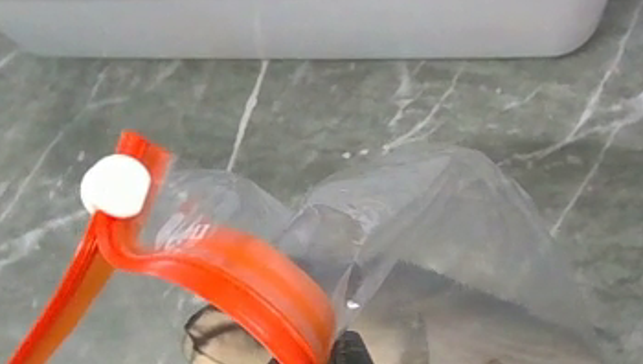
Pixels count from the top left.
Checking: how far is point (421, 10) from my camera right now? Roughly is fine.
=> 42 centimetres
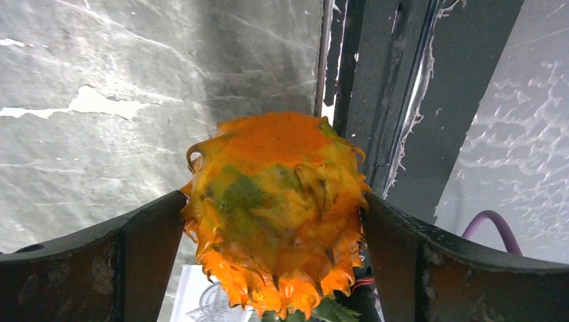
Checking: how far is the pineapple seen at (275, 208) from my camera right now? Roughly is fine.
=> 11 centimetres
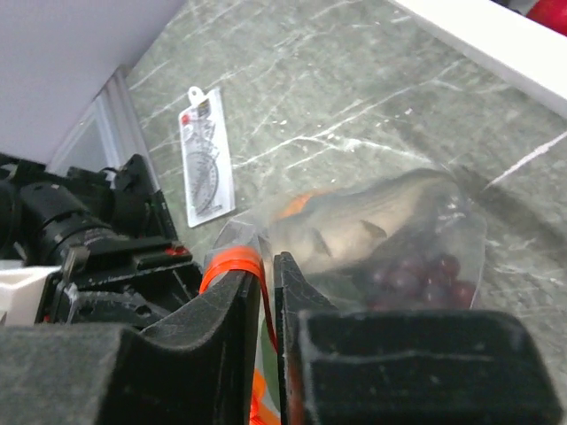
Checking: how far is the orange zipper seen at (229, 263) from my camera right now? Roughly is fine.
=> 13 centimetres
